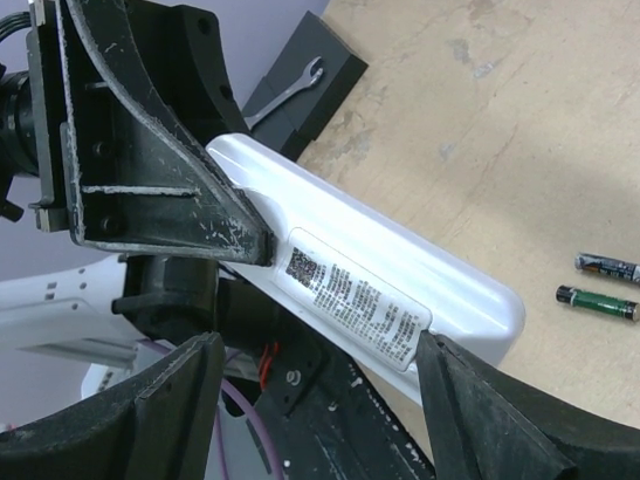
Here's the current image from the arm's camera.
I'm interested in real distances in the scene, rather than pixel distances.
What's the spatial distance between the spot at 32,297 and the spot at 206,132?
about 11.7 inches
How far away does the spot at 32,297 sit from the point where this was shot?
about 16.7 inches
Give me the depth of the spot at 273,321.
about 19.1 inches
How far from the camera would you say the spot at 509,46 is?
about 15.2 inches
